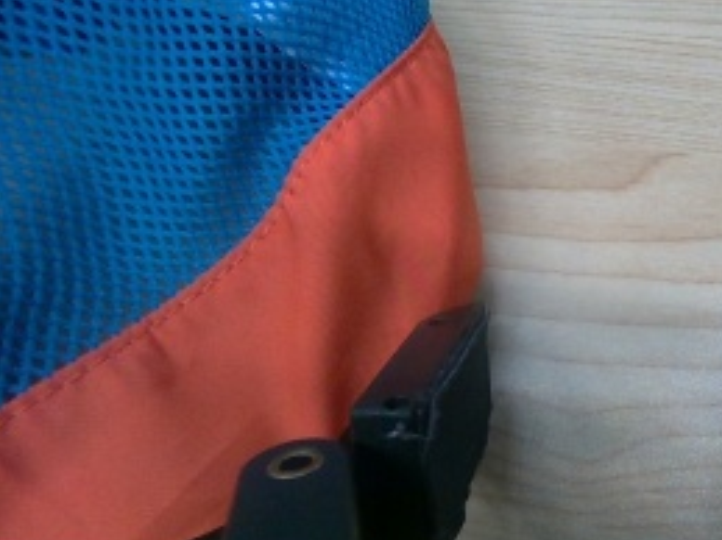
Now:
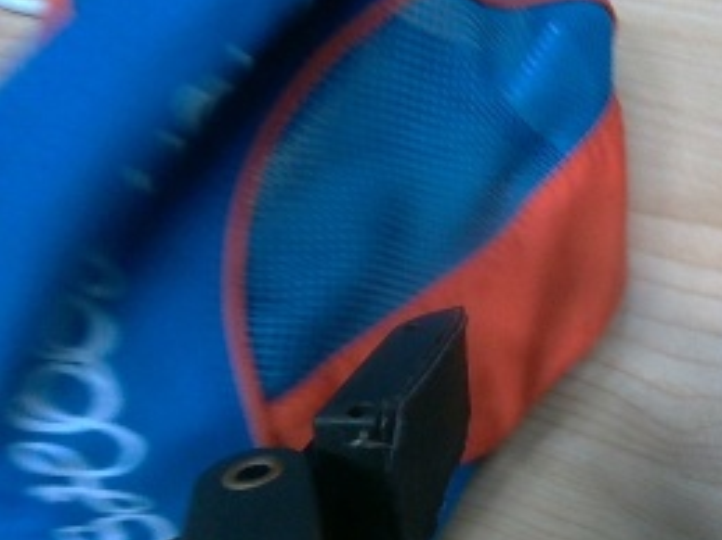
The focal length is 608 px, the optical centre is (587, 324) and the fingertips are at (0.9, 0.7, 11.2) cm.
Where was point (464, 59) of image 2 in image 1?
out of view
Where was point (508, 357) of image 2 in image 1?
[296, 391]
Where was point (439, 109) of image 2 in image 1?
[122, 30]
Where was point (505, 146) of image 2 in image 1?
[248, 85]
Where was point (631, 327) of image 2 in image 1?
[506, 331]
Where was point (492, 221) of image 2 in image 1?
[246, 196]
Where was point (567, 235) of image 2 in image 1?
[370, 203]
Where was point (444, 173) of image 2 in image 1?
[153, 130]
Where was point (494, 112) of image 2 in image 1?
[219, 30]
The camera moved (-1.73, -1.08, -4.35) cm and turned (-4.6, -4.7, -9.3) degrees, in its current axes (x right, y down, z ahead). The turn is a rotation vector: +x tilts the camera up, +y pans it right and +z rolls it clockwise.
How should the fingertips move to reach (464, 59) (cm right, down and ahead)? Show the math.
Match in image 1: out of view, so can't triangulate
Estimated depth ~ 12.5 cm
Right of the camera = (x - centre x) * depth / focal length = (464 - 587) * 12.5 / 608 = -2.5 cm
Down from the camera = (y - centre y) * depth / focal length = (59 - 324) * 12.5 / 608 = -5.4 cm
From the fingertips = (right, down, depth) - fingertips = (-2.5, -5.4, 12.5) - (0.9, 0.7, 11.2) = (-3.4, -6.1, 1.3) cm
Between the fingers? no
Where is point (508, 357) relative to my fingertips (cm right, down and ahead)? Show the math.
Match in image 1: (296, 391)
Lens distortion: small
Corrected for the turn = (296, 391) rotated by (4.6, 4.7, 9.3) degrees = (353, 299)
Parallax in x = 353 - 508 = -155 px
Pixels from centre = 353 - 587 = -234 px
Depth = (focal length * move right - pixels from centre * move ahead) / parallax = (608 * (-1.73) - (-234) * (-4.35)) / (-155) = (-1051.84 - 1017.9) / (-155) = -2069.74 / (-155) = 13.4 cm
Right of the camera = (x - centre x) * depth / focal length = (508 - 587) * 13.4 / 608 = -1.7 cm
Down from the camera = (y - centre y) * depth / focal length = (357 - 324) * 13.4 / 608 = 0.7 cm
From the fingertips = (right, down, depth) - fingertips = (-1.7, 0.7, 13.4) - (0.9, 0.7, 11.2) = (-2.6, 0.0, 2.2) cm
Between the fingers? no
